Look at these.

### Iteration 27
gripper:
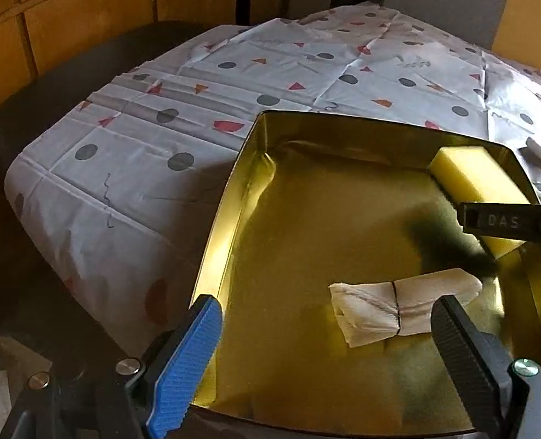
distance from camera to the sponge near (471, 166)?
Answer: The sponge near (471, 166) sits about 24 cm away.
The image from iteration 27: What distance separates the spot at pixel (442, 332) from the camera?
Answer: The spot at pixel (442, 332) sits about 10 cm away.
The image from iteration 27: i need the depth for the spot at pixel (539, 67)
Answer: The spot at pixel (539, 67) sits about 69 cm away.

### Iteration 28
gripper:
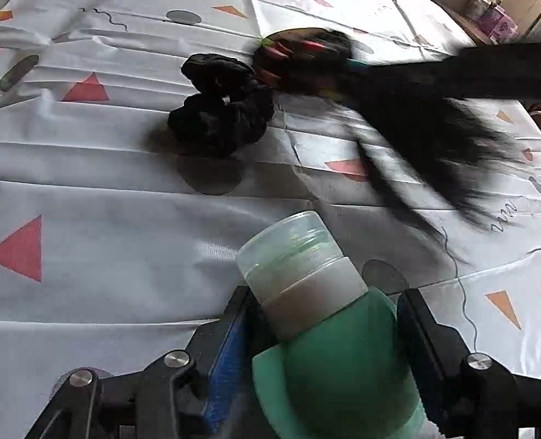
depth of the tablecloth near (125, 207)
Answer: About 13 cm from the camera.
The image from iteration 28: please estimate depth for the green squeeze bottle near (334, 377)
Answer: Roughly 9 cm from the viewpoint.
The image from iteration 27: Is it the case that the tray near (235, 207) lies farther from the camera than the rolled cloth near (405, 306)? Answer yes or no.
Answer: Yes

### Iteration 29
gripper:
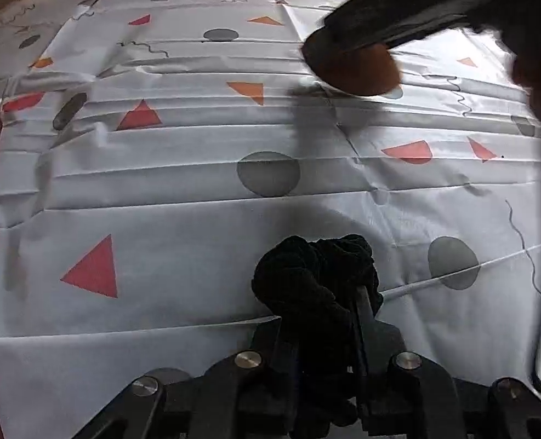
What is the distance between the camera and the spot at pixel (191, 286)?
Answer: The depth is 12 cm.
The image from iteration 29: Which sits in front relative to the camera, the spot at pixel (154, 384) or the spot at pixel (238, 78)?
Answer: Going with the spot at pixel (154, 384).
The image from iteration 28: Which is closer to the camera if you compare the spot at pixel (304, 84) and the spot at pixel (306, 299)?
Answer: The spot at pixel (306, 299) is nearer.
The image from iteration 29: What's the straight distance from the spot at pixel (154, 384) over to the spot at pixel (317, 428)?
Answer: Around 5 cm.
